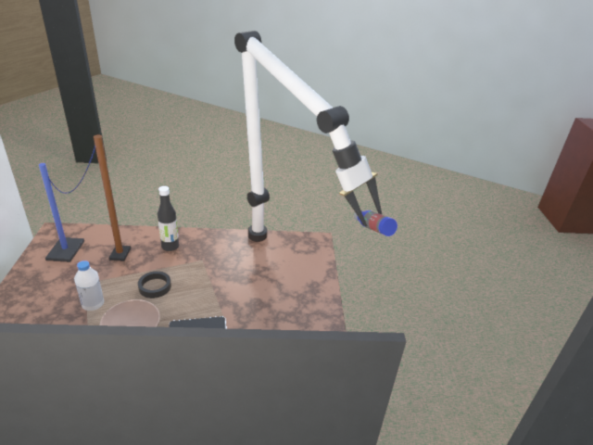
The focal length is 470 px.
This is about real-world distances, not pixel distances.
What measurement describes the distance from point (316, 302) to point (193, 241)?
509mm

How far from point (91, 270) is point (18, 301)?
263mm

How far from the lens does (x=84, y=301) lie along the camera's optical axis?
4.386ft

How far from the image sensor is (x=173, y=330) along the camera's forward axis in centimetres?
79.6

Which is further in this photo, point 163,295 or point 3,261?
point 3,261

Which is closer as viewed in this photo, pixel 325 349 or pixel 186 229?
pixel 325 349

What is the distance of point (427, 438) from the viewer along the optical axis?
192.9 cm

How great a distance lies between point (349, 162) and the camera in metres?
1.141

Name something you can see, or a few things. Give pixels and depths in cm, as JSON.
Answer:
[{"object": "bottle", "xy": [88, 286], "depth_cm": 130.8}]

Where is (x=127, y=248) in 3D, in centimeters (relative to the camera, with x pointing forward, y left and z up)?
(157.4, 56.9, -8.9)

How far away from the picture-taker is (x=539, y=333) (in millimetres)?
2454

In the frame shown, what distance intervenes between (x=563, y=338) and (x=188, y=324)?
205.0cm

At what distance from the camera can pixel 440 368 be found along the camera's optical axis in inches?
87.59

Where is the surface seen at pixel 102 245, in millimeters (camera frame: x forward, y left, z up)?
(1605, 666, -78)

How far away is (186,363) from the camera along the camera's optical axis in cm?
82.7

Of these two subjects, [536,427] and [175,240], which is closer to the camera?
[536,427]

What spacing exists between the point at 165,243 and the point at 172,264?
0.085 m

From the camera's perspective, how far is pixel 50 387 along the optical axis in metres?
0.854
